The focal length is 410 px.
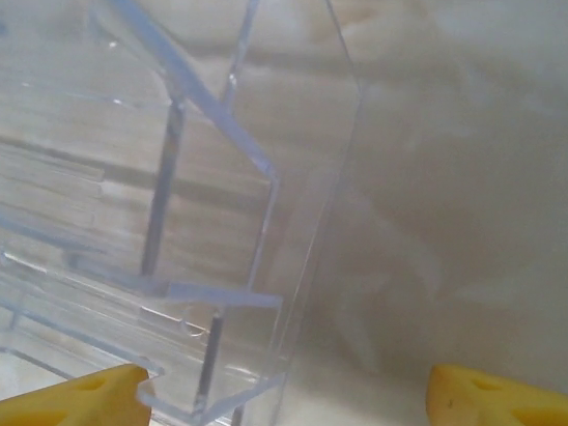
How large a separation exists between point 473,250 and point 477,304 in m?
0.01

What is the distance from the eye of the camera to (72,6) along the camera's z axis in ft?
0.47

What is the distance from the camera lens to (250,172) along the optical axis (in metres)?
0.12

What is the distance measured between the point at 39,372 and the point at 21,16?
0.13 metres

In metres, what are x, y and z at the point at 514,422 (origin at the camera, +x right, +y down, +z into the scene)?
(0.037, 0.034, 0.063)

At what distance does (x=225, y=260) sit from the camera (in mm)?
120

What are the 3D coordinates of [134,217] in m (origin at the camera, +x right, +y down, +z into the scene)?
(-0.048, 0.001, 0.131)

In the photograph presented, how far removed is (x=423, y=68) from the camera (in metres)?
0.11

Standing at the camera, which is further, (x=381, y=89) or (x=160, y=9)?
(x=160, y=9)

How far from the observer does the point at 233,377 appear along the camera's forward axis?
0.384ft

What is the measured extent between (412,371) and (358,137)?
0.207ft

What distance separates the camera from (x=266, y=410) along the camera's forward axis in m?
0.11

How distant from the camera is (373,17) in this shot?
0.367 ft

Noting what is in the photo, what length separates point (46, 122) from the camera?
5.68 inches

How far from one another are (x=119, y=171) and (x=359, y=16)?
87 millimetres

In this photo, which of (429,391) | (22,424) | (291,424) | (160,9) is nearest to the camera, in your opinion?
(22,424)

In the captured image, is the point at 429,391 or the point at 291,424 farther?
the point at 291,424

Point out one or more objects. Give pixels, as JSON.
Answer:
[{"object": "clear plastic tray", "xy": [164, 237]}]
